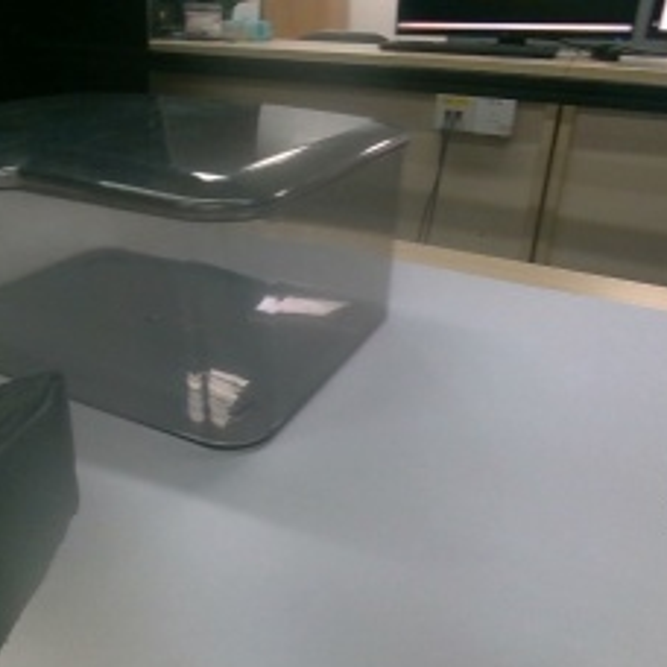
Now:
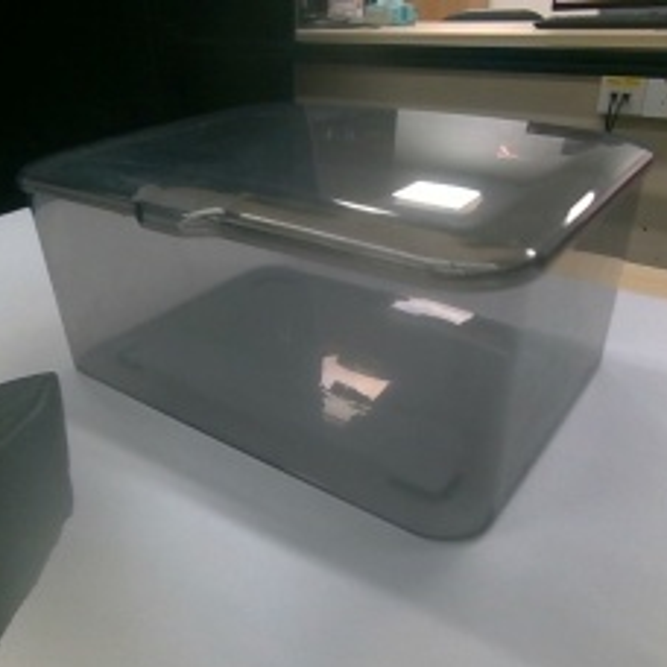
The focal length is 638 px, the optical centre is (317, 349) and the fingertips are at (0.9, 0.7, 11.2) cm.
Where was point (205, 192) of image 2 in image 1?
[7, 153]
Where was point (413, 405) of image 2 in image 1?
[202, 342]
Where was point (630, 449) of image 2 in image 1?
[401, 379]
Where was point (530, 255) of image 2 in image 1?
[278, 196]
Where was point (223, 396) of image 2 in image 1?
[41, 350]
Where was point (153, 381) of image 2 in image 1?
out of view
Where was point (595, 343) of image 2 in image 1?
[374, 298]
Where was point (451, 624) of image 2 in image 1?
[237, 510]
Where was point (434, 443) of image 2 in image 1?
[215, 366]
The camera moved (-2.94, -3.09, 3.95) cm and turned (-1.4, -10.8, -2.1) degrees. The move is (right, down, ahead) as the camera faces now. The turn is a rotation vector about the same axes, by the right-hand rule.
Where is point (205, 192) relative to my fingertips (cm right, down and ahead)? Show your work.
Same point in image 1: (7, 153)
Lens distortion: small
With the camera's turn undone = (7, 153) rotated by (1.4, 10.8, 2.1) degrees = (150, 141)
Disparity in x = 150 − 205 = -55 px
Pixels from centre = 150 − 317 = -167 px
Depth = (focal length × move right − pixels from centre × move ahead) ÷ disparity = (638 × (-2.94) − (-167) × 3.95) ÷ (-55) = (-1875.72 − (-659.65)) ÷ (-55) = -1216.07 ÷ (-55) = 22.1 cm
Right of the camera = (x − centre x) × depth ÷ focal length = (205 − 317) × 22.1 ÷ 638 = -3.9 cm
Down from the camera = (y − centre y) × depth ÷ focal length = (192 − 349) × 22.1 ÷ 638 = -5.4 cm
From the fingertips = (right, down, depth) − fingertips = (-3.9, -5.4, 22.1) − (0.9, 0.7, 11.2) = (-4.8, -6.1, 10.9) cm
Between the fingers? no
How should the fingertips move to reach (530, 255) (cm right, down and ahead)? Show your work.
Same point in image 1: (278, 196)
Lens distortion: small
With the camera's turn undone = (278, 196) rotated by (1.4, 10.8, 2.1) degrees = (405, 179)
Disparity in x = 405 − 530 = -125 px
Pixels from centre = 405 − 317 = 88 px
Depth = (focal length × move right − pixels from centre × move ahead) ÷ disparity = (638 × (-2.94) − 88 × 3.95) ÷ (-125) = (-1875.72 − 347.6) ÷ (-125) = -2223.32 ÷ (-125) = 17.8 cm
Right of the camera = (x − centre x) × depth ÷ focal length = (530 − 317) × 17.8 ÷ 638 = 5.9 cm
Down from the camera = (y − centre y) × depth ÷ focal length = (255 − 349) × 17.8 ÷ 638 = -2.6 cm
From the fingertips = (right, down, depth) − fingertips = (5.9, -2.6, 17.8) − (0.9, 0.7, 11.2) = (5.0, -3.3, 6.6) cm
Between the fingers? no
